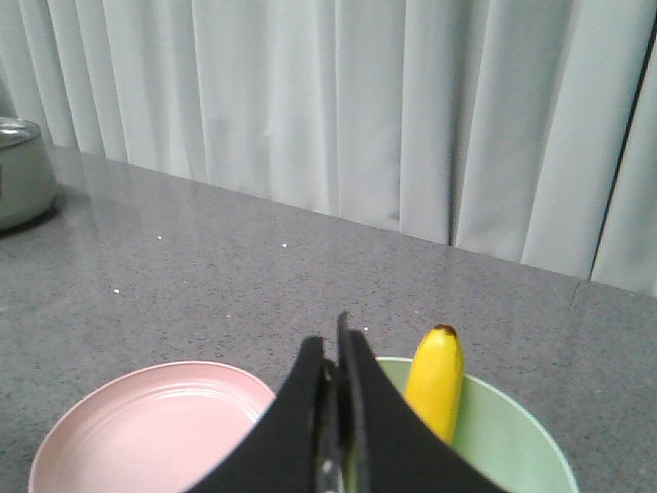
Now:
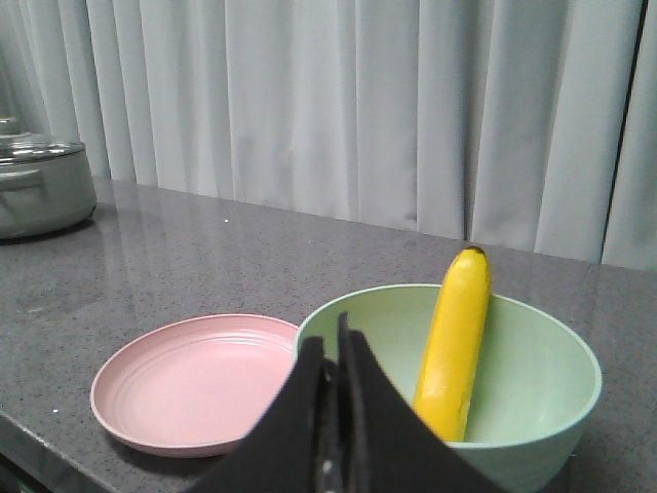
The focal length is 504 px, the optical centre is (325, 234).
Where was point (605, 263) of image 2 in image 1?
[595, 280]
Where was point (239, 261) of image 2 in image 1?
[208, 271]
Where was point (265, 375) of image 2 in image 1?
[223, 442]
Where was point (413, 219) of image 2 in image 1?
[395, 218]
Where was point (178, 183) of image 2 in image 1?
[149, 161]
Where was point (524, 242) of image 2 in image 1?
[511, 250]
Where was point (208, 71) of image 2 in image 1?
[175, 44]
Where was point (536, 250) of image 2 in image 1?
[523, 260]
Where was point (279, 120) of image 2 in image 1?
[253, 104]
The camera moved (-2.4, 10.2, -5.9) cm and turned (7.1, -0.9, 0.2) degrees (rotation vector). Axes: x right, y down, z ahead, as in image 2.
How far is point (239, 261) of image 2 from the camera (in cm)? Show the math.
In image 1: (208, 271)
Lens distortion: small
With the camera's turn undone = (208, 271) rotated by (-7.1, 0.9, -0.2) degrees = (215, 335)
Shift in y = 335 - 261 = 74 px
Pixels from centre = 335 - 234 = 101 px
Depth = (focal length · move down - pixels from centre · move ahead) / shift = (504 · 10.2 - 101 · (-5.9)) / 74 = (5140.8 - (-595.9)) / 74 = 5736.7 / 74 = 77.5 cm
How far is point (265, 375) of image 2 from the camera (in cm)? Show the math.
In image 1: (223, 442)
Lens distortion: small
With the camera's turn undone = (223, 442) rotated by (-7.1, 0.9, -0.2) degrees = (226, 519)
Shift in y = 519 - 375 = 144 px
Pixels from centre = 519 - 234 = 285 px
Depth = (focal length · move down - pixels from centre · move ahead) / shift = (504 · 10.2 - 285 · (-5.9)) / 144 = (5140.8 - (-1681.5)) / 144 = 6822.3 / 144 = 47.4 cm
